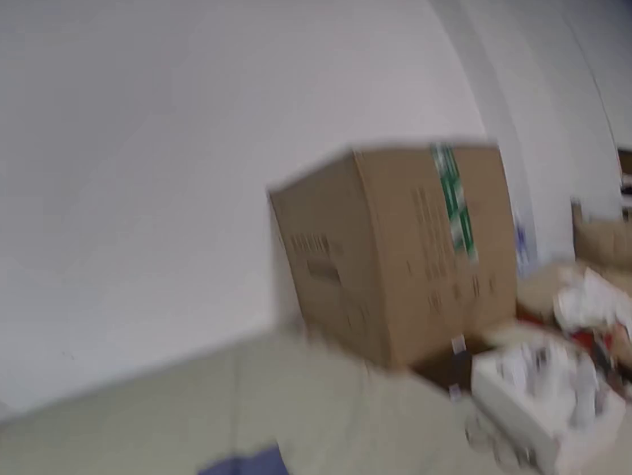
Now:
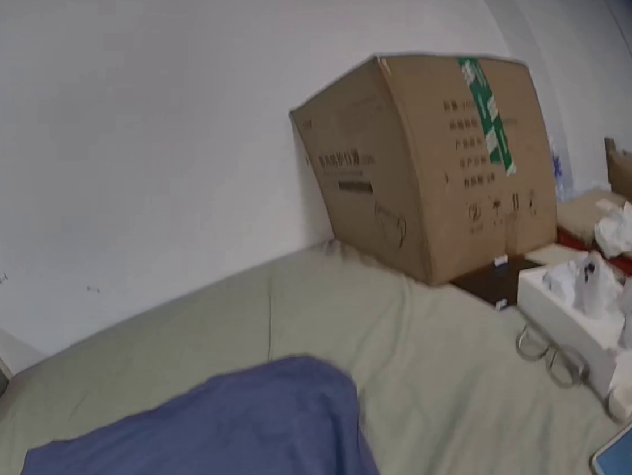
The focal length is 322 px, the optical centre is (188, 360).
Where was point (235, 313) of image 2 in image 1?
[201, 393]
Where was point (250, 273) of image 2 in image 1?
[218, 349]
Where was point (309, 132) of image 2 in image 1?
[284, 213]
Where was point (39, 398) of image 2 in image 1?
[6, 457]
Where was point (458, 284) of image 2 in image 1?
[414, 368]
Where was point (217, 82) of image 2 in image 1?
[202, 160]
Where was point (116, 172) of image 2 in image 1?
[98, 241]
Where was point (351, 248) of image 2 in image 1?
[316, 328]
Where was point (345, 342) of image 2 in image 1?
[303, 431]
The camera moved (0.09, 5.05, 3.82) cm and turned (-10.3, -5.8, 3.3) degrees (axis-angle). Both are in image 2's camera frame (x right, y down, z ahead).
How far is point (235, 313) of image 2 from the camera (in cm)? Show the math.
Match in image 1: (201, 393)
Lens distortion: small
Corrected for the turn = (201, 393) rotated by (10.3, 5.8, -3.3) degrees = (234, 333)
Shift in y = 333 - 313 = 20 px
Pixels from centre = 333 - 360 = -27 px
Depth = (focal length · move down - pixels from centre · move ahead) / shift = (322 · 5.05 - (-27) · 3.82) / 20 = (1626.1 - (-103.14)) / 20 = 1729.24 / 20 = 86.5 cm
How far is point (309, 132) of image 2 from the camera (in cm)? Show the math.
Match in image 1: (284, 213)
Lens distortion: too large to triangulate
Depth ≈ 82.5 cm
